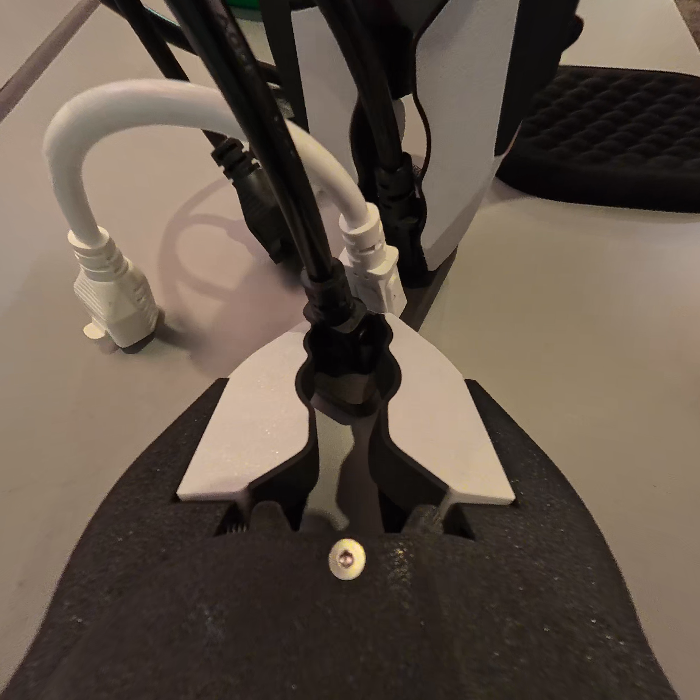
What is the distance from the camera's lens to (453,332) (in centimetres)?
17.5

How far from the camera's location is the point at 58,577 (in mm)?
134

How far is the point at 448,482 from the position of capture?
0.215ft

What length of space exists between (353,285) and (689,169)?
0.792 feet

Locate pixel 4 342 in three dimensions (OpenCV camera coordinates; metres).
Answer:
(-0.196, -0.004, 0.174)

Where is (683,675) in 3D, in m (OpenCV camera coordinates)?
(0.130, 0.126, 0.120)

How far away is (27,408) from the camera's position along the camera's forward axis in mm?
161

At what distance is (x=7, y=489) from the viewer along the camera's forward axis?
14.7 cm

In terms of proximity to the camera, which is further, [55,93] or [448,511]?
[55,93]

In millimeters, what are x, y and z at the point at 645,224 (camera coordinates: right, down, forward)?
(197, -84, 200)

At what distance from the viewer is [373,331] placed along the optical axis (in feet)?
0.397

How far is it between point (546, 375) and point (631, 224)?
0.131 meters

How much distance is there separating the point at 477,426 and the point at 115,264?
15.6 centimetres

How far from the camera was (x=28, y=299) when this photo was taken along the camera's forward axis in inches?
7.27

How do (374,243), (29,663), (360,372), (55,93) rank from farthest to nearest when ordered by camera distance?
1. (55,93)
2. (360,372)
3. (374,243)
4. (29,663)

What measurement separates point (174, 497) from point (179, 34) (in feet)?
0.601

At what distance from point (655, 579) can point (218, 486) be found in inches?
7.28

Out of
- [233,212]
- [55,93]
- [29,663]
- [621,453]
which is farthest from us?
[55,93]

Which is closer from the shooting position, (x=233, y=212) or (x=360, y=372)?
(x=360, y=372)

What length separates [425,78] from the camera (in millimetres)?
91

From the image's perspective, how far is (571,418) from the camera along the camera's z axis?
156 mm

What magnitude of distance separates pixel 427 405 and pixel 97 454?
6.51 inches

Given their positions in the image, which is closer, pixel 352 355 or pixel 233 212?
pixel 352 355
